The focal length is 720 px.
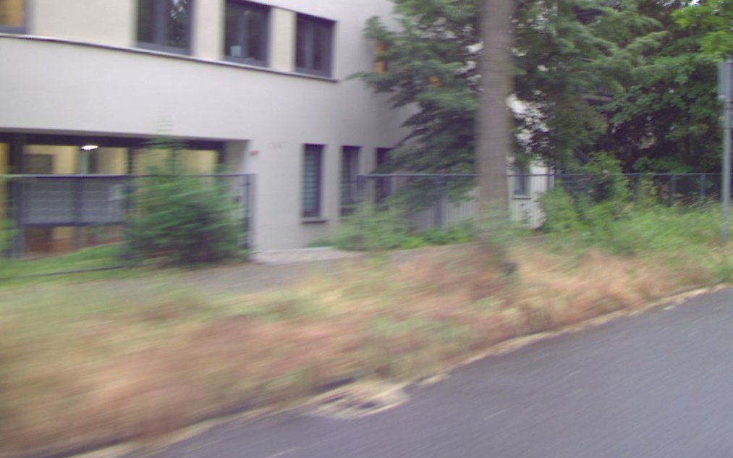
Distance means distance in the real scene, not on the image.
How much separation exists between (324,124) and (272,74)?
1905mm

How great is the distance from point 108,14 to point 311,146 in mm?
5686

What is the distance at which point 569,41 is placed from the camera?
1758cm

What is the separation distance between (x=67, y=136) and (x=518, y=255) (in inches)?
374

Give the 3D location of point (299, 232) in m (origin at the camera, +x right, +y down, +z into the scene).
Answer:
(-1.53, 0.06, 16.10)

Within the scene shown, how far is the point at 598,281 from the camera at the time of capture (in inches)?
331

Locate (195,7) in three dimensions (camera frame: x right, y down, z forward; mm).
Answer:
(-3399, -4195, 13690)

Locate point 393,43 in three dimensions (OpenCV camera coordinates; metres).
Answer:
(0.61, -4.12, 16.41)

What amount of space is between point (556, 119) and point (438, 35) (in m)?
3.21

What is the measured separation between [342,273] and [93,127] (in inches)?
261

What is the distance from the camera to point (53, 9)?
11.6 m

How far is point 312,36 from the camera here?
642 inches

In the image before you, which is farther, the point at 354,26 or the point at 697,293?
the point at 354,26

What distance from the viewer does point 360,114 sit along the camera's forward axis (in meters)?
17.4

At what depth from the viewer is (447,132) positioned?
1507cm

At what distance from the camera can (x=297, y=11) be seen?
15.8 meters

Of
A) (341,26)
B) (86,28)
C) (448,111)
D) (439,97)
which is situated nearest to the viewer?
(86,28)

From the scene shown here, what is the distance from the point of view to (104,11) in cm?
1219

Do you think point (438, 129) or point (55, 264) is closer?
point (55, 264)

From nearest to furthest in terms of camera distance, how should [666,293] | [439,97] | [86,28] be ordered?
[666,293], [86,28], [439,97]

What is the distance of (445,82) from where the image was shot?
14355mm

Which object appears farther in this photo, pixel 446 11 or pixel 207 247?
pixel 446 11

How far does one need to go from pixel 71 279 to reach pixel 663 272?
23.7 feet
